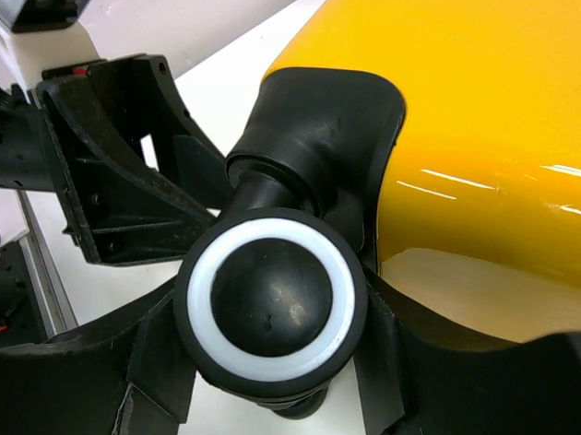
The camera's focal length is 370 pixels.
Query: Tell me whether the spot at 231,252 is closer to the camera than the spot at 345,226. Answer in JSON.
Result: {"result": true}
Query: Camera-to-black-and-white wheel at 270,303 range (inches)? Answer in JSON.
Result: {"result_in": 3.8}
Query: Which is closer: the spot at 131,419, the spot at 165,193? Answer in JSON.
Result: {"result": "spot at 131,419"}
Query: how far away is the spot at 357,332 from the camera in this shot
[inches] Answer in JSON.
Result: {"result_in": 3.7}
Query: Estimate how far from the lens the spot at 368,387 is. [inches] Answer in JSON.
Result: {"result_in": 4.1}
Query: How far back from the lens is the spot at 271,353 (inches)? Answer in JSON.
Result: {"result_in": 3.6}
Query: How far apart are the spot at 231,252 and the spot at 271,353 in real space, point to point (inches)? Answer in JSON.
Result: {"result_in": 1.2}
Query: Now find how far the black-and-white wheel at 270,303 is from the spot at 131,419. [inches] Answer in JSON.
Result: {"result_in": 1.6}
